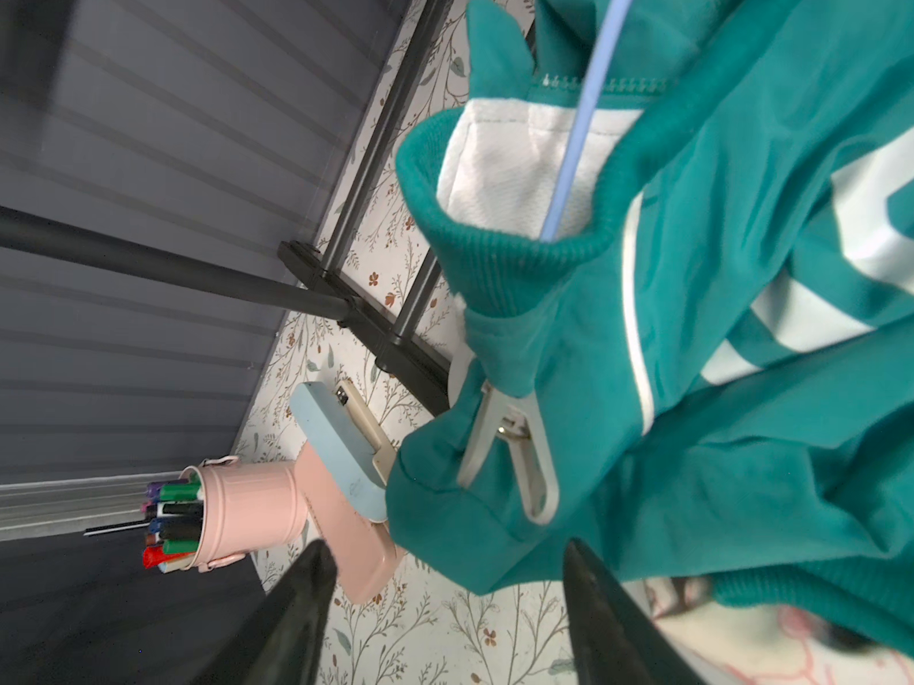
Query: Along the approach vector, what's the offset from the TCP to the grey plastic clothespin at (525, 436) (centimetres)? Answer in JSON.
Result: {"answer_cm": 3.7}
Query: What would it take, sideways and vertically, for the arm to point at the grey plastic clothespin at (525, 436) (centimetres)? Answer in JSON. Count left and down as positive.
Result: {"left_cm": -2.7, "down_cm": -0.4}
